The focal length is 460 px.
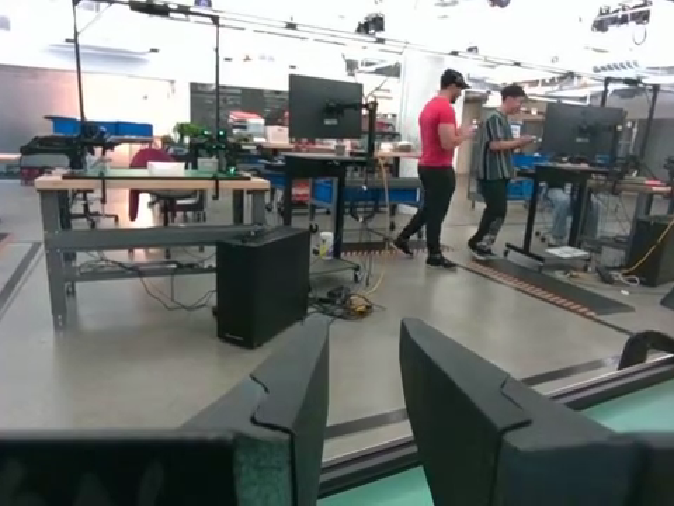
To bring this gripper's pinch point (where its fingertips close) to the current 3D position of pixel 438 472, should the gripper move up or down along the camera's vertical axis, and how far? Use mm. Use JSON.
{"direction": "down", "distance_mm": 19}

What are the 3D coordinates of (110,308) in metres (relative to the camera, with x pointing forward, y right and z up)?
(2.747, -1.396, -0.341)

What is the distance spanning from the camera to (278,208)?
11.748 ft

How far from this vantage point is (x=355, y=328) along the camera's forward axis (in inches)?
105.98

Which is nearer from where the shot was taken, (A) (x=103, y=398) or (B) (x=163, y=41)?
(A) (x=103, y=398)

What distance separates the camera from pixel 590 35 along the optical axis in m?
4.891

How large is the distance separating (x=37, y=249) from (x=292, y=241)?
8.618 ft

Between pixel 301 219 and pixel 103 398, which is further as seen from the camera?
pixel 301 219

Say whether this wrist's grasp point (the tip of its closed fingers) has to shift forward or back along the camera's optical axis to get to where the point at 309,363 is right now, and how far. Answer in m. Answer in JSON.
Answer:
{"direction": "back", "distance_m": 0.030}

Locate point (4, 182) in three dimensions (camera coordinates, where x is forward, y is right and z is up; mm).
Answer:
(5382, -4043, 864)

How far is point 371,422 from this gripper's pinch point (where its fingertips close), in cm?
183.6

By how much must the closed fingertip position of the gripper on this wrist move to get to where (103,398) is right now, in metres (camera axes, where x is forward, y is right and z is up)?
(1.760, -0.992, -0.592)

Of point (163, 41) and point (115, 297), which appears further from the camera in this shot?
point (163, 41)

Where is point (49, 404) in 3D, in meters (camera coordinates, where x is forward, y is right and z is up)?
(1.807, -1.176, -0.618)

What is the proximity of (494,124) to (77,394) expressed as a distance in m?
3.509

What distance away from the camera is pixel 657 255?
3.612m

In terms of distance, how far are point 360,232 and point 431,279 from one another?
116.6 centimetres

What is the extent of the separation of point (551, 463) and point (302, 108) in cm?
260.6

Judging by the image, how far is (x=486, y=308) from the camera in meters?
3.109

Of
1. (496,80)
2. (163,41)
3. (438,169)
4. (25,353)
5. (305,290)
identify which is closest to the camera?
(25,353)

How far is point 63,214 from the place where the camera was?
2.350 meters

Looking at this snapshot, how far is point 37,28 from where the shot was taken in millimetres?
4169

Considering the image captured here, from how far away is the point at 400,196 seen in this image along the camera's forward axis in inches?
177.41

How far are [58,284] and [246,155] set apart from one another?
1391mm

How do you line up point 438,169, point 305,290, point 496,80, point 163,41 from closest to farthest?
point 305,290, point 438,169, point 163,41, point 496,80

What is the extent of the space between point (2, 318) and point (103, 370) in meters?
0.966

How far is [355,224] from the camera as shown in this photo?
4.733 metres
